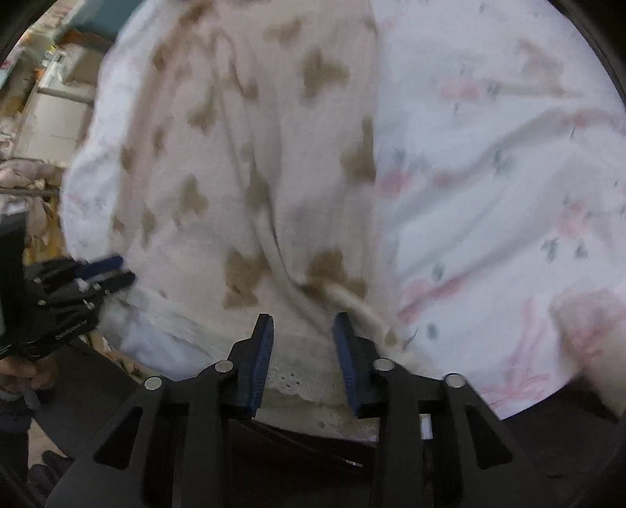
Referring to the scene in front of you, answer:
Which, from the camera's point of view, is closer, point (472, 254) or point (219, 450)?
point (219, 450)

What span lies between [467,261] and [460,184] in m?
0.048

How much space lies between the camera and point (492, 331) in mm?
116

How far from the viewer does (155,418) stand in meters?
0.050

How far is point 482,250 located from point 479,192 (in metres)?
0.036

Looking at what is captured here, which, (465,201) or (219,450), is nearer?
(219,450)

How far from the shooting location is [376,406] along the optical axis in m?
0.064

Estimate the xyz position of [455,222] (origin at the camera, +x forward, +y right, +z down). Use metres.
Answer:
(0.123, 0.091, -0.023)

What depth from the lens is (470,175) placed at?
116 millimetres

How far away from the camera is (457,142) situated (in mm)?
116

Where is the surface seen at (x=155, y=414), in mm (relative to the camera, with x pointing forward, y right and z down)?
(51, -45, 47)

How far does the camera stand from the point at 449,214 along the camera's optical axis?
0.123 metres

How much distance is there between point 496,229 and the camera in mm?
113

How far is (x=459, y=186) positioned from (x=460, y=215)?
18mm

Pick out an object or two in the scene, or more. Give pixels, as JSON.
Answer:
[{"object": "white drawstring", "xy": [360, 309]}]

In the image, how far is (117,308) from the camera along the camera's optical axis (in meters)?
0.203
